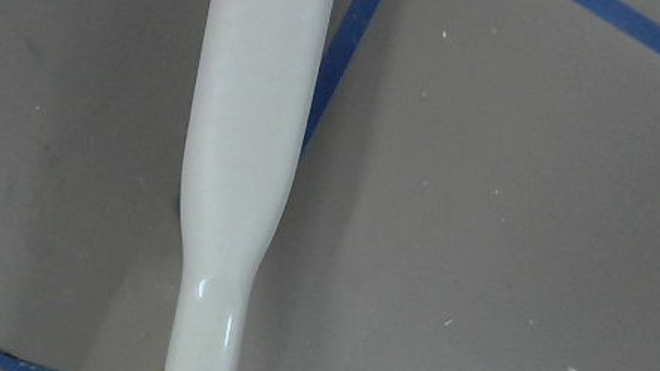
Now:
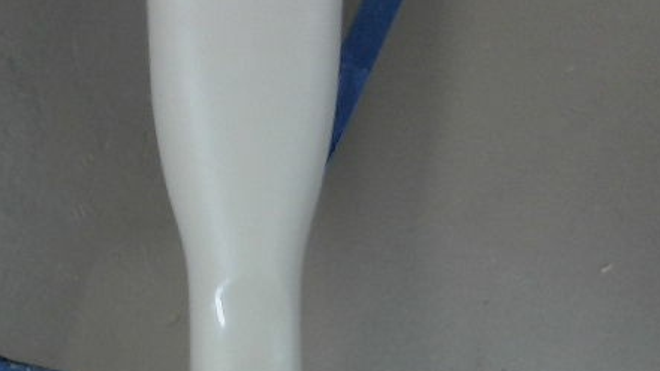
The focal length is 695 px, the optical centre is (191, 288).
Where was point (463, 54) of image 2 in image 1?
[353, 170]
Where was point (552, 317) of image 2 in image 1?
[410, 355]
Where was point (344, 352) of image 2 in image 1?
[264, 370]
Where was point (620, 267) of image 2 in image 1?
[456, 322]
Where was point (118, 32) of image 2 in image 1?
[122, 134]
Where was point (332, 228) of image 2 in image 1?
[260, 280]
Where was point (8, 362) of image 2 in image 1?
[18, 360]
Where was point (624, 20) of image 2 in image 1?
[459, 157]
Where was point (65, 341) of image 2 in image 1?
[62, 348]
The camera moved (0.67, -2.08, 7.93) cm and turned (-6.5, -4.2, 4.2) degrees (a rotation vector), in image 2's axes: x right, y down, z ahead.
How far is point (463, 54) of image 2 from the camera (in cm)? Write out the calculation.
Same point in image 1: (353, 170)
Lens distortion: small
With the camera's turn undone = (353, 170) rotated by (6.5, 4.2, -4.2) degrees = (400, 70)
Parallax in x = 400 − 463 = -63 px
Pixels from centre = 400 − 191 = 209 px
Depth = (focal length × move right − pixels from centre × move ahead) / parallax = (695 × 0.67 − 209 × 7.93) / (-63) = (465.65 − 1657.37) / (-63) = -1191.72 / (-63) = 18.9 cm
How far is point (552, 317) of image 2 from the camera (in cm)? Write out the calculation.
Same point in image 1: (410, 355)
Lens distortion: small
With the camera's turn undone = (410, 355) rotated by (6.5, 4.2, -4.2) degrees = (468, 258)
Parallax in x = 468 − 552 = -84 px
Pixels from centre = 468 − 191 = 277 px
Depth = (focal length × move right − pixels from centre × move ahead) / parallax = (695 × 0.67 − 277 × 7.93) / (-84) = (465.65 − 2196.61) / (-84) = -1730.96 / (-84) = 20.6 cm
